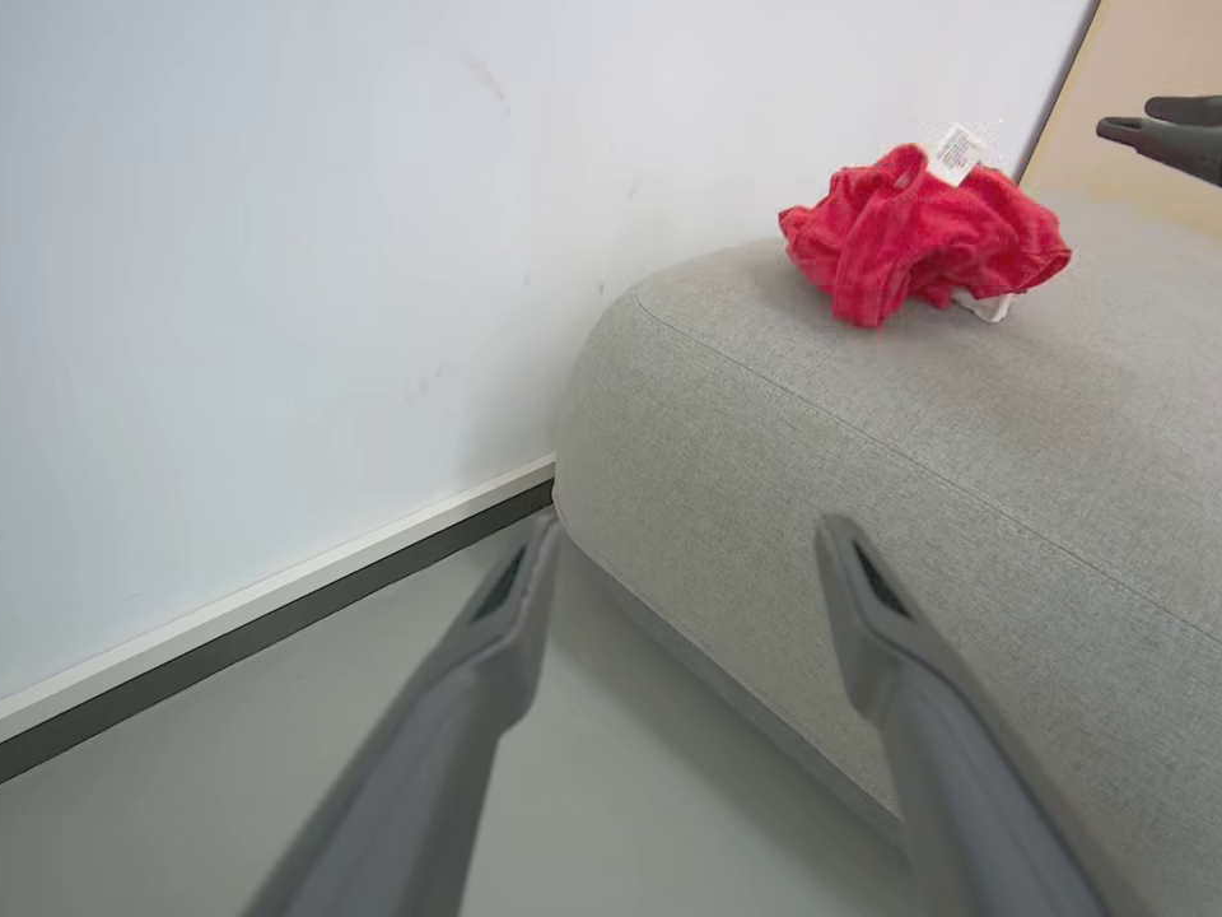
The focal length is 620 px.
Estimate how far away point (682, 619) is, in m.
0.490
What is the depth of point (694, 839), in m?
0.485
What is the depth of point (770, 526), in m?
0.396
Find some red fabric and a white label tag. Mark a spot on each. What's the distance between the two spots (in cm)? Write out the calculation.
Red fabric: at (903, 237), depth ≈ 37.1 cm
White label tag: at (959, 150), depth ≈ 37.3 cm
Offset across the image ≈ 6.6 cm
Depth offset = 37.3 − 37.1 = 0.2 cm
Straight-line distance = √(offset across the image² + depth offset²) = √(6.6² + 0.2²) = 6.6 cm
